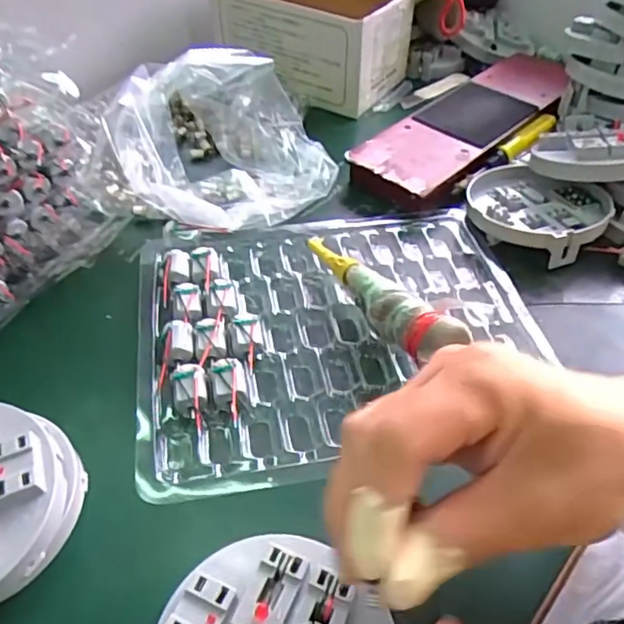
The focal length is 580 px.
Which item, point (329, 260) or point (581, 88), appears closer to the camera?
point (329, 260)

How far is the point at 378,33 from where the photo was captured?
0.56 m

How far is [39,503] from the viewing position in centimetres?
27.4

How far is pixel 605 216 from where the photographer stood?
0.44 metres

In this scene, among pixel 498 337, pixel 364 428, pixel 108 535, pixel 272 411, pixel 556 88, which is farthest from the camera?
pixel 556 88

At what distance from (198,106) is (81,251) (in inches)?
7.87

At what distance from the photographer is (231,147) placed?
1.724 feet

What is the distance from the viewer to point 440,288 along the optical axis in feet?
1.37

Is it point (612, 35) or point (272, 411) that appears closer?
point (272, 411)

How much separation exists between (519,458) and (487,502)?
19 millimetres

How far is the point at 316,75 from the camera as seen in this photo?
1.909 ft

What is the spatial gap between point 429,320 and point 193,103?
1.119 feet

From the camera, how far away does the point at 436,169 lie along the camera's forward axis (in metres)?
0.49

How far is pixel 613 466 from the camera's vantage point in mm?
211

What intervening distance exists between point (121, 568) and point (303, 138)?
0.37 metres

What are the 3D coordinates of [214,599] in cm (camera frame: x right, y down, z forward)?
(-4.2, 12.5, 25.3)

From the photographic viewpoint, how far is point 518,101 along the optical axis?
567 mm

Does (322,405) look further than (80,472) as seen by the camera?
Yes

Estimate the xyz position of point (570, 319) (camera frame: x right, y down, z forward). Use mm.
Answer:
(177, 5, 399)

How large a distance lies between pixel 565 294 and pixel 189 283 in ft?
0.87

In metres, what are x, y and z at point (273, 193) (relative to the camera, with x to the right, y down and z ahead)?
(-0.032, -0.100, 0.494)

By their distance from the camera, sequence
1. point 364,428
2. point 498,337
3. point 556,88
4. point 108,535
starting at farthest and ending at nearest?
point 556,88 → point 498,337 → point 108,535 → point 364,428

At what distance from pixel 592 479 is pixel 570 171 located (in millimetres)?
304
